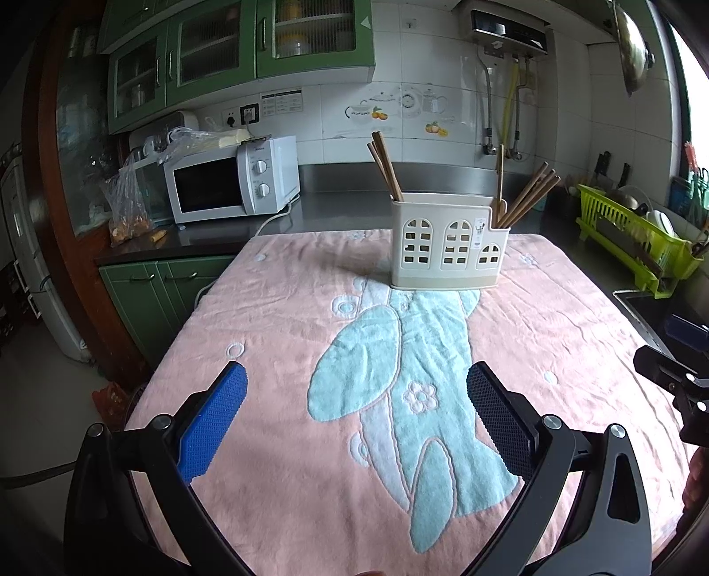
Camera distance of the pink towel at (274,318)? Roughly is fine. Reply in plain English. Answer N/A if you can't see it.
Seen from the camera, the pink towel at (274,318) lies at a depth of 0.38 meters.

